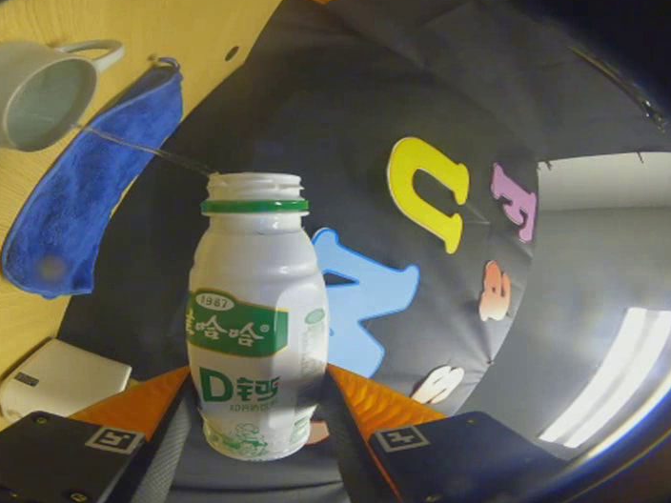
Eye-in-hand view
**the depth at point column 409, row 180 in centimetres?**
66.3 centimetres

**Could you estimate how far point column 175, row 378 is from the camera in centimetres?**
10.7 centimetres

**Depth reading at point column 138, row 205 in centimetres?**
40.1 centimetres

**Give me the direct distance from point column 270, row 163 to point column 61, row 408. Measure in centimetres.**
58.3 centimetres

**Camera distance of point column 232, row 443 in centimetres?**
10.4 centimetres

